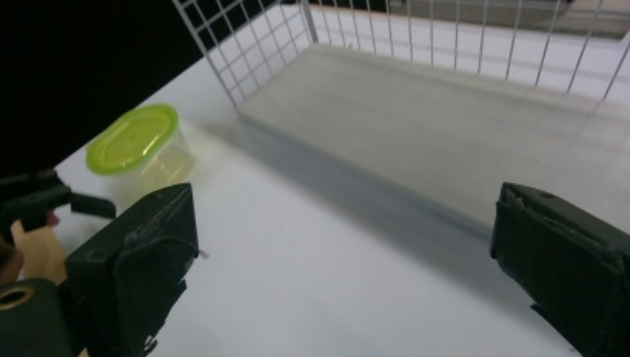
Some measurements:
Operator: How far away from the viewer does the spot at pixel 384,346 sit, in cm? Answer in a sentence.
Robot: The z-distance from the camera to the spot at pixel 384,346 is 21.4 cm.
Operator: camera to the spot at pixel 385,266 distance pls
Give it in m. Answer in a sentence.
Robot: From the lens, the spot at pixel 385,266 is about 0.247 m away.
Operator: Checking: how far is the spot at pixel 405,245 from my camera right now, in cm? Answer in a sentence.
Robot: Looking through the camera, the spot at pixel 405,245 is about 25.2 cm away.
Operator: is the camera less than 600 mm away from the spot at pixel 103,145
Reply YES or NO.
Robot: YES.
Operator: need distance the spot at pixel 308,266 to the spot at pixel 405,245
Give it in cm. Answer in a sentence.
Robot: The distance separating the spot at pixel 308,266 and the spot at pixel 405,245 is roughly 7.7 cm.
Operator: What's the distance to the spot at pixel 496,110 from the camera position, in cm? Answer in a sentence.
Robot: Measured from the camera, the spot at pixel 496,110 is 28.8 cm away.
